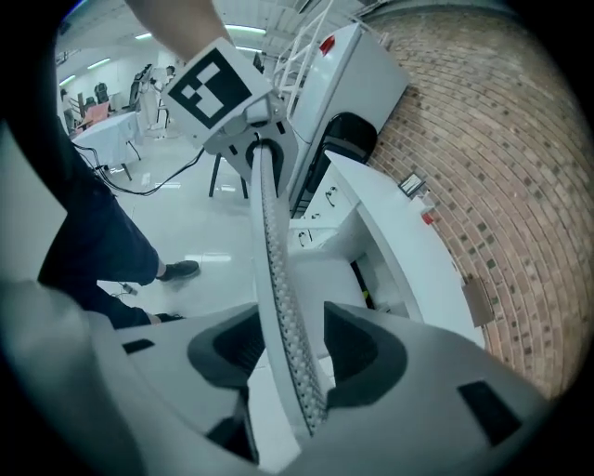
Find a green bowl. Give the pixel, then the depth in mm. I'd need a view that shows the green bowl, and this one doesn't.
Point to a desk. (x=408, y=251)
